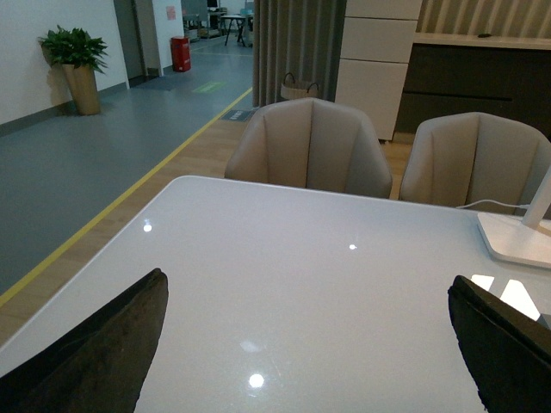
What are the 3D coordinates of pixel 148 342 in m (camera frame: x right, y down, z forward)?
(-0.032, 0.033, 0.087)

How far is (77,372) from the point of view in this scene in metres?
0.06

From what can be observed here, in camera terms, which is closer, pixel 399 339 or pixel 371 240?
pixel 399 339

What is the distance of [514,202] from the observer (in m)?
0.86

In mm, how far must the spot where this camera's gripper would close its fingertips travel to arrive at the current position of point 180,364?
407

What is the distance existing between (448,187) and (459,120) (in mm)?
173

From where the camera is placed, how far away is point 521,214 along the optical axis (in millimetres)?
844

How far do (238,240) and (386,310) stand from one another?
30.3cm

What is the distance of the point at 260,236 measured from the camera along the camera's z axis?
2.296 ft

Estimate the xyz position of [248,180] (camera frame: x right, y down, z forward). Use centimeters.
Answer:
(-7.2, -8.4, 92.8)

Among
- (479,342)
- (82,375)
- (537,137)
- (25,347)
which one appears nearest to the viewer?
(82,375)

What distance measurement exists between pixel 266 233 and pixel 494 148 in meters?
0.64

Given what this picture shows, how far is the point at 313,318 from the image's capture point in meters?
0.52

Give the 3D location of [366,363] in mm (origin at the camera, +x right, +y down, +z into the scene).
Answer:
(121, 201, 453)

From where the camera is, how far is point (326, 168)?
943 mm

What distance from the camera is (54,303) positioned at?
0.52 meters

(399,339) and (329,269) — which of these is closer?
(399,339)

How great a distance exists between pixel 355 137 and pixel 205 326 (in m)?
0.63

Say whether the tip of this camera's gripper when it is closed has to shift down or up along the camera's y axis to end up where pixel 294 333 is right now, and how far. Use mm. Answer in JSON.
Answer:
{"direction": "down", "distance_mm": 153}

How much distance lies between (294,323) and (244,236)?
0.793 ft

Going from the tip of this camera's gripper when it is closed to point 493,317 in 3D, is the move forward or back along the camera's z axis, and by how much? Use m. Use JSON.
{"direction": "back", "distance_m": 0.022}

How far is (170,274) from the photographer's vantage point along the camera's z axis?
597 mm

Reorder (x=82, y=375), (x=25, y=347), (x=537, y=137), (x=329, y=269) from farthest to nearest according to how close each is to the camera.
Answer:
1. (x=537, y=137)
2. (x=329, y=269)
3. (x=25, y=347)
4. (x=82, y=375)

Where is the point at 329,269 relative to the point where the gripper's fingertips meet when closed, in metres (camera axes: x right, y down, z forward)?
(0.088, 0.083, 0.515)

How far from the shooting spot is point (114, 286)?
0.56 m

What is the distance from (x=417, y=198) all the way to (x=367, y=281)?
0.37m

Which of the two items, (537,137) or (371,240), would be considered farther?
(537,137)
